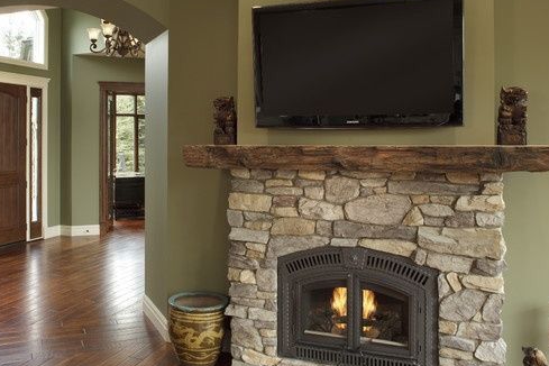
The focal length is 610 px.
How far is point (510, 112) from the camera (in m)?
3.158
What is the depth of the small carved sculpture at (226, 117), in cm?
384.0
